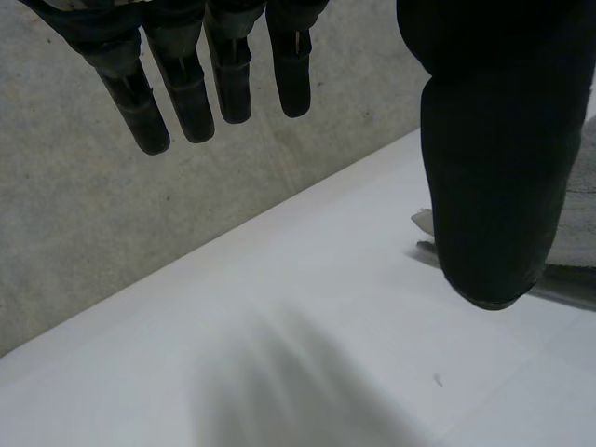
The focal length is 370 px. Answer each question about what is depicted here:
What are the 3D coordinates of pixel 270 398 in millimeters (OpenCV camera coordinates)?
(-18, 106, 224)

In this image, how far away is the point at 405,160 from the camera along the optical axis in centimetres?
59.3

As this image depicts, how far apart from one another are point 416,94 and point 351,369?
708 millimetres

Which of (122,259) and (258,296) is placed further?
(122,259)

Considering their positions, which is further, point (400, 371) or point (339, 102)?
point (339, 102)

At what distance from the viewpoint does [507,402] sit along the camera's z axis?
0.534 ft

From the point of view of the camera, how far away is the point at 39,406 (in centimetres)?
34.8

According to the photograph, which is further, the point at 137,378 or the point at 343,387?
the point at 137,378

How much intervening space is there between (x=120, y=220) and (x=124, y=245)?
42 mm

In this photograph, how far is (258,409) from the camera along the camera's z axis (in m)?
0.220

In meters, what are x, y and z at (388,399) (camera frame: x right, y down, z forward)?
(0.047, 0.090, 0.189)

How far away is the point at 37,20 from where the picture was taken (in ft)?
1.681

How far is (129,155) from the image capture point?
1.911 feet

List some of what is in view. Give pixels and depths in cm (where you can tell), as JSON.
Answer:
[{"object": "tabletop", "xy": [280, 326], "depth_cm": 29.4}, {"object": "towel", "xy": [575, 234]}]

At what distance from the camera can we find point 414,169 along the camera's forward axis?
0.528m

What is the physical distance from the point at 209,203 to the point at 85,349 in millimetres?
300

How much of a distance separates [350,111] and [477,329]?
59.2 cm

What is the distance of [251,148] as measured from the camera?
658mm
